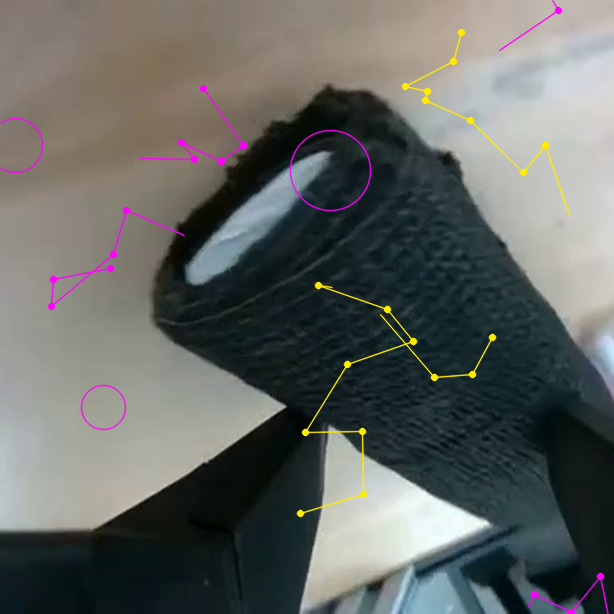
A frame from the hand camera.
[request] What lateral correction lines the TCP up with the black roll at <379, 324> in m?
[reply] 0.011 to the left
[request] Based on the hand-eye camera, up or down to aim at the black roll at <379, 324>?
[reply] up
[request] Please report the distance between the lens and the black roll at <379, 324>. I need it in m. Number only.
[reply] 0.080
